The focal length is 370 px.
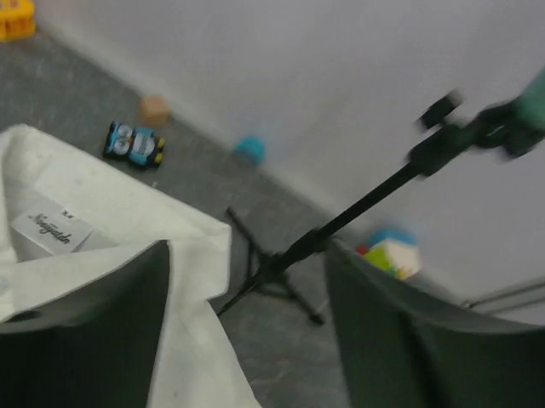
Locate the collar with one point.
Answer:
[63,187]

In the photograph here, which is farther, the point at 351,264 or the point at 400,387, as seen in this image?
the point at 351,264

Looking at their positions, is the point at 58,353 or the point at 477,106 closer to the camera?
the point at 58,353

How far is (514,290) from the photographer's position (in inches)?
24.02

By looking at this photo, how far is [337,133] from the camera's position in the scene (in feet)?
1.683

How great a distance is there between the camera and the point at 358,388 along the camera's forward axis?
0.105 m

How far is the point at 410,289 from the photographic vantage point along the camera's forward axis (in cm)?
9.6

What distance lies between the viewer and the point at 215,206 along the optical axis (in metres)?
0.489

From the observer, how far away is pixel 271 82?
486mm

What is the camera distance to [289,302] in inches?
18.72

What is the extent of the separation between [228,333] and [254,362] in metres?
0.043

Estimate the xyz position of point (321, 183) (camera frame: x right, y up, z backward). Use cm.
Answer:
(7.6, 3.3, -58.3)

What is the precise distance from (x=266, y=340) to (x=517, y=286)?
43.6 centimetres

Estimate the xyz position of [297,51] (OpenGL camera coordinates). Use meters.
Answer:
(0.030, 0.185, -0.447)

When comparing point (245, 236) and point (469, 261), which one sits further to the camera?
point (469, 261)

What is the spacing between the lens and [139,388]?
10.3cm

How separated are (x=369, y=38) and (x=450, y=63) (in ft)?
0.301

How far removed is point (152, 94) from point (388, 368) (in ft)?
1.735
